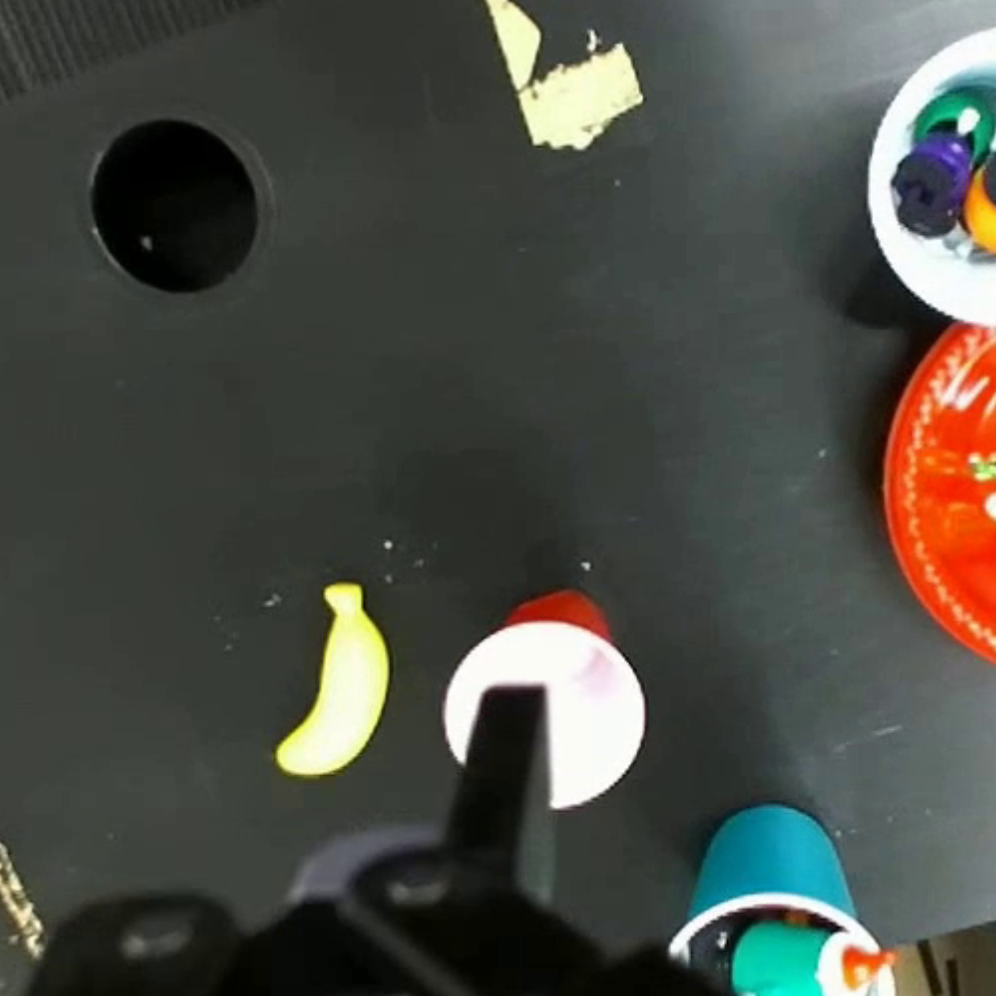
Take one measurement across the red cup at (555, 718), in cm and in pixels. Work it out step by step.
Physical span ≈ 8.4 cm
Endpoints: (490, 636), (611, 787)
Apparent span = √((611 - 490)² + (787 - 636)²) = 193 px
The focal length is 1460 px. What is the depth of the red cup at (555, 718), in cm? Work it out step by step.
Depth = focal length × physical span / apparent span = 1460 × 8.4 / 193 = 63.5 cm
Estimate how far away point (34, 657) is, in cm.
70.0
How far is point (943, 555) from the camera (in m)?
0.629
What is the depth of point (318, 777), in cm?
71.3
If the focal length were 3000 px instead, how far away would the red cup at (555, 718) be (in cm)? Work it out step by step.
Depth = focal length × physical span / apparent span = 3000 × 8.4 / 193 = 130.6 cm
